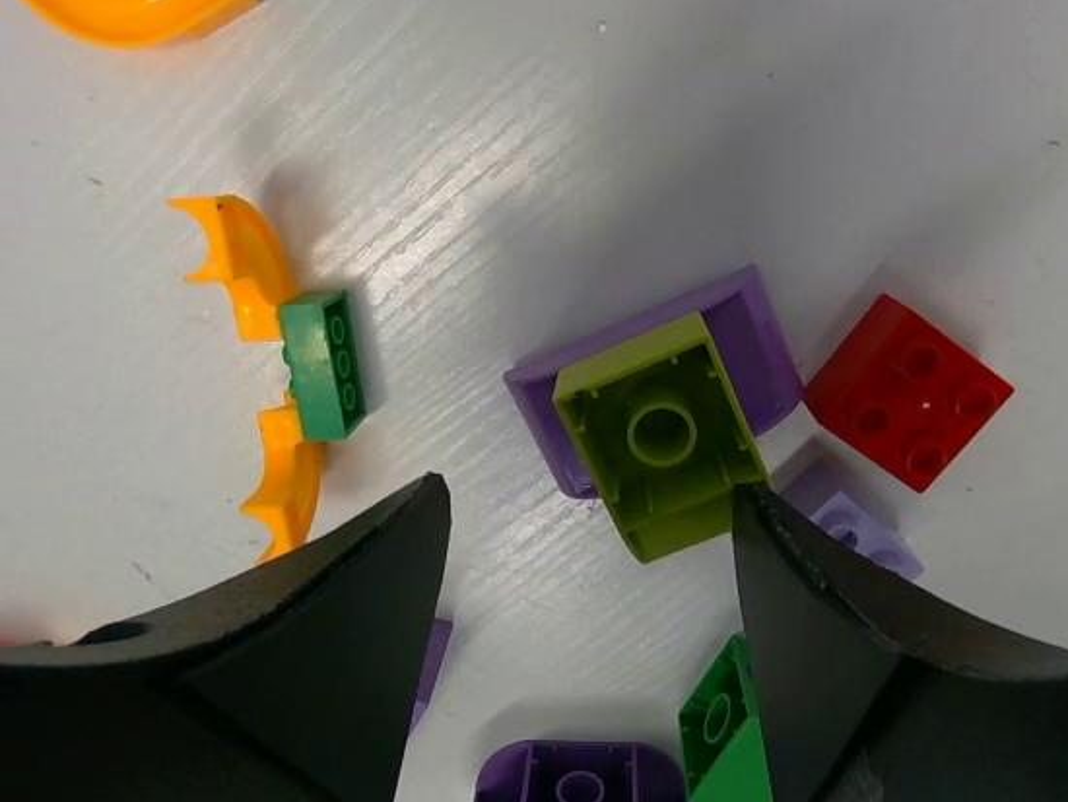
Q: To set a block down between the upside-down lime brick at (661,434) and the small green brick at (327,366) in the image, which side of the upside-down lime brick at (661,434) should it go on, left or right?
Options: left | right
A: left
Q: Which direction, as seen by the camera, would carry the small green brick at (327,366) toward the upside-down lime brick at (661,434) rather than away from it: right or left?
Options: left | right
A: right
